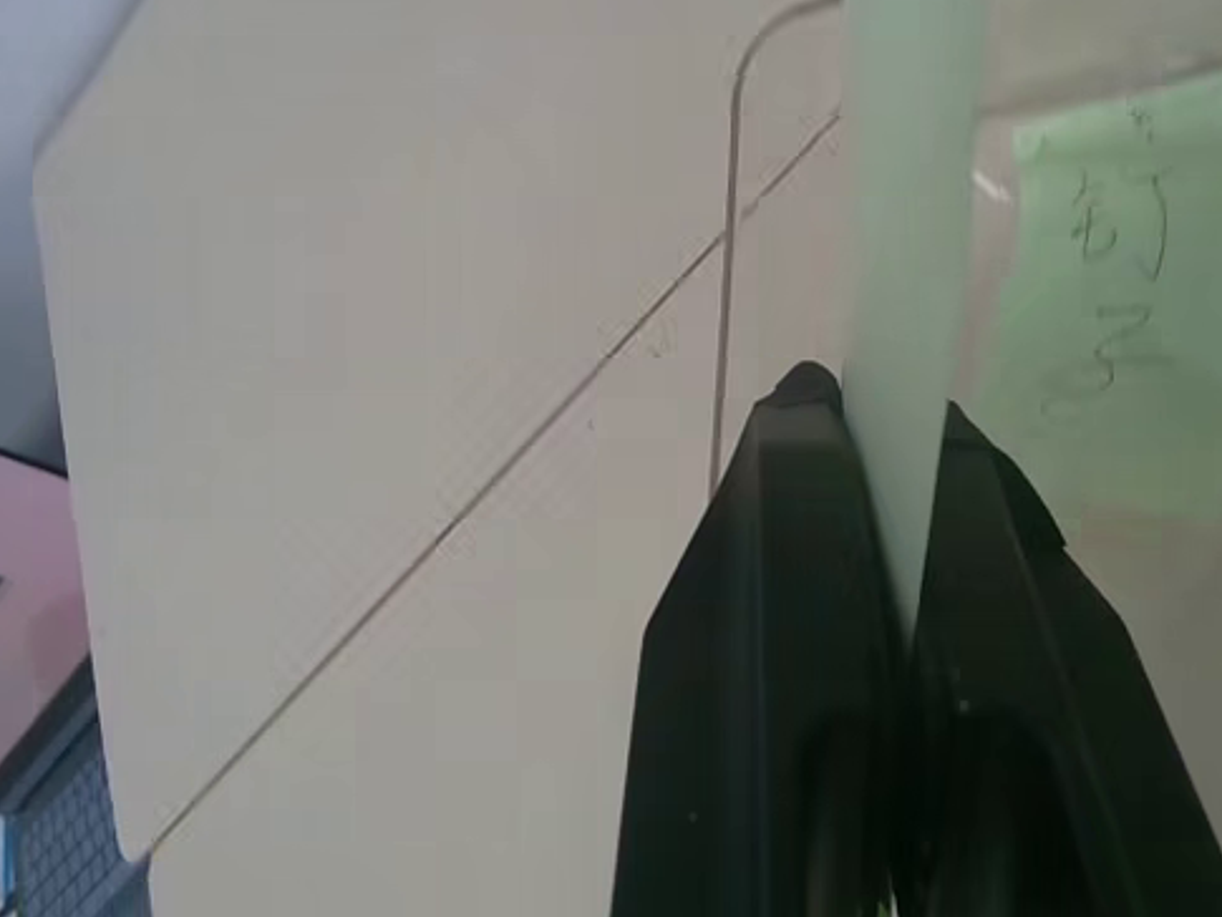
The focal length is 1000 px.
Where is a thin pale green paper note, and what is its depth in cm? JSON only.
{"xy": [1157, 298], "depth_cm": 17.8}
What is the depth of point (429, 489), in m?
0.305
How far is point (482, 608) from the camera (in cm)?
28.0
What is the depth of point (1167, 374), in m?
0.174
